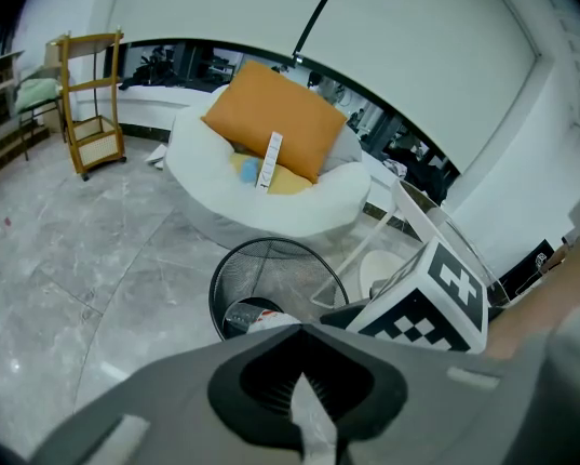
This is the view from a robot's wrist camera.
- What's the camera depth reading for the surface at 306,159?
- Roughly 62.8 cm
- Based on this photo, what's the distance between the surface at 296,201 and the orange cushion at 274,128?
- Roughly 29.4 cm
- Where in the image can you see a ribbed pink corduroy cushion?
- Can't see any ribbed pink corduroy cushion
